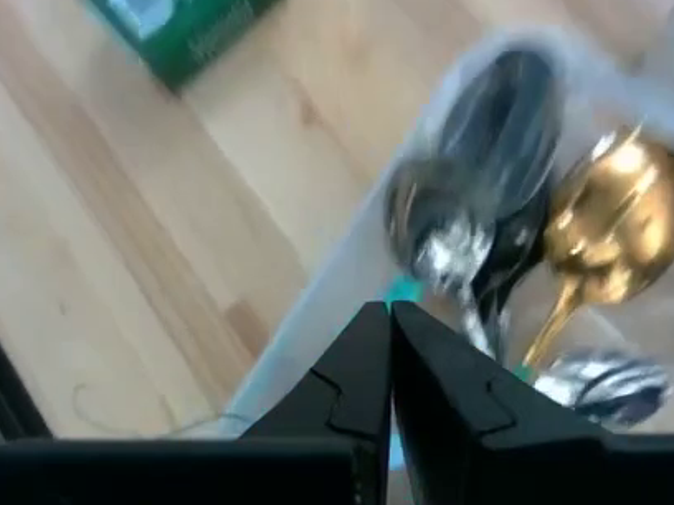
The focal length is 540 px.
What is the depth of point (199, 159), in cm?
25.5
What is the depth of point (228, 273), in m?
0.246
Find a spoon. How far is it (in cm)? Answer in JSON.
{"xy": [620, 218], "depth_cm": 16.3}
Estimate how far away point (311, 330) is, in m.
0.238
